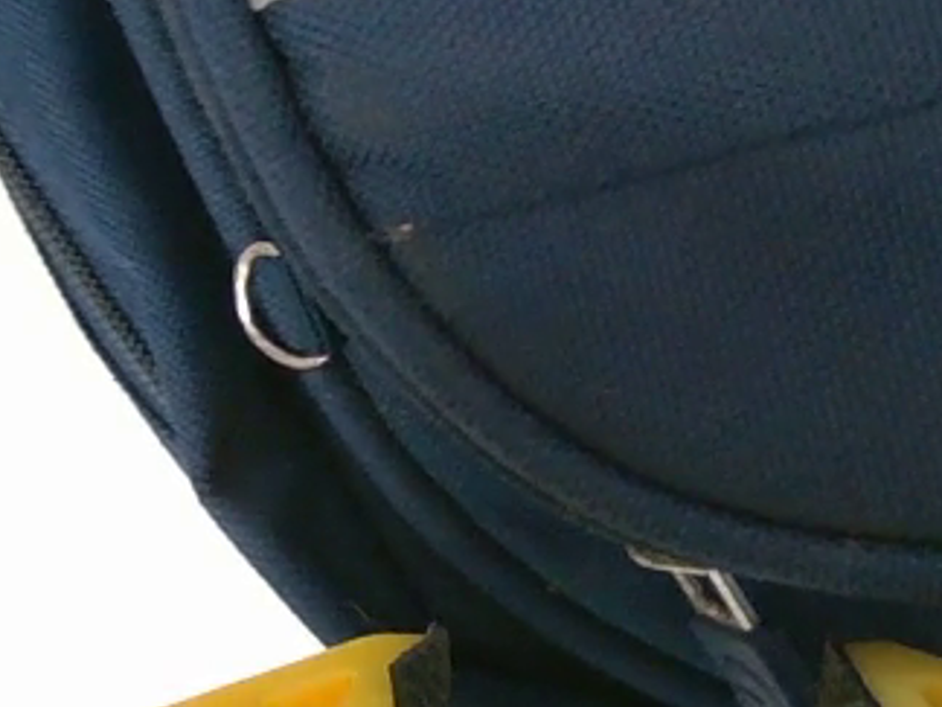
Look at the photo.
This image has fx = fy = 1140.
> To drag the backpack at (722, 135) toward the centre of the photo, which way should it be pulled, right or left?
Left
> On a round trip from its current spot to the zipper at (68, 266) and back, does the gripper's outbound leg head left in the camera view?
Yes
> To push the backpack at (722, 135) off the nearer of the photo's left and right edges, which side of it do I poke, right or left?
Left
